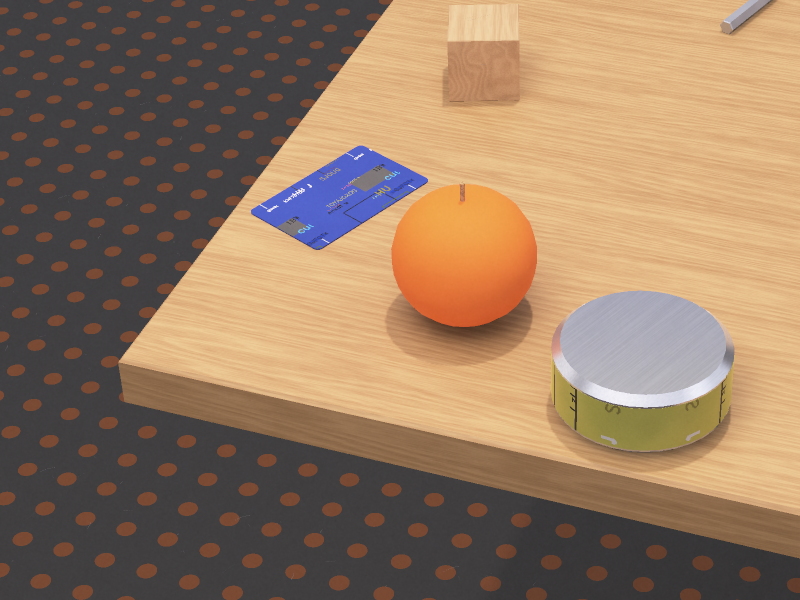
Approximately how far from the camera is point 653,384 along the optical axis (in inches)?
37.02

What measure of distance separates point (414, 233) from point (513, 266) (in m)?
0.050

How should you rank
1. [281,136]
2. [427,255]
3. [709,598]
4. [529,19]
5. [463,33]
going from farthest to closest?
[281,136]
[709,598]
[529,19]
[463,33]
[427,255]

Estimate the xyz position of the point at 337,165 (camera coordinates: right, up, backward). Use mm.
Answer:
(-35, 75, -1152)

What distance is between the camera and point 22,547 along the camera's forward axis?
2.274 meters

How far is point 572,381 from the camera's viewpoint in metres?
0.949

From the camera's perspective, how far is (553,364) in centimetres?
96.5

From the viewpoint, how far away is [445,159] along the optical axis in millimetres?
1154

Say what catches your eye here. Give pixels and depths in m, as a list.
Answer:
- card [339, 197]: 1.127 m
- can [642, 371]: 0.948 m

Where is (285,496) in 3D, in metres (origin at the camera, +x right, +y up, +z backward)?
(-0.128, -0.220, -2.321)

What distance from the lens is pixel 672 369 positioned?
0.948 metres

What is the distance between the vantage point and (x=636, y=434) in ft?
3.100

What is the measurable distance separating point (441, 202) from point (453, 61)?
0.198 meters

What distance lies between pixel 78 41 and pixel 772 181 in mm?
2147

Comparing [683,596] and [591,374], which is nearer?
[591,374]

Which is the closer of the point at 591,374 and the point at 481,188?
the point at 591,374

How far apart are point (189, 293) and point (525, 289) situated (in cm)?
17.7

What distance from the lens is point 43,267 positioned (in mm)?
2681
